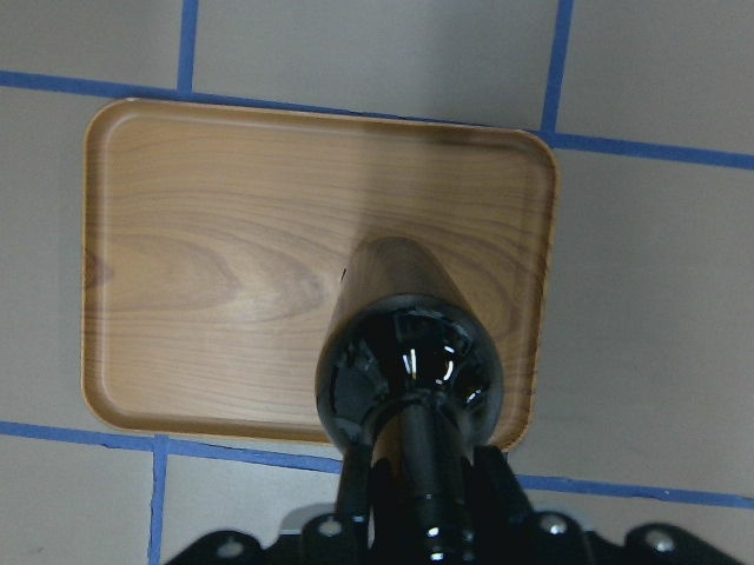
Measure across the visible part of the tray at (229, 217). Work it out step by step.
Actual span ≈ 22.4 cm
Edge pixels: (299, 441), (325, 116)
Apparent span = √((325 - 299)² + (441 - 116)²) = 326 px
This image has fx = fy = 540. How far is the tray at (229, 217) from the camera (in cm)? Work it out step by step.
Depth = focal length × actual span / apparent span = 540 × 22.4 / 326 = 37.1 cm
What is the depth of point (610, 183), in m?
0.368
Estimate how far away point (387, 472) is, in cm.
14.5
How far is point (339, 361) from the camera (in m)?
0.199
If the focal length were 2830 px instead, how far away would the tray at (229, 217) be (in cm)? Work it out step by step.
Depth = focal length × actual span / apparent span = 2830 × 22.4 / 326 = 194.5 cm
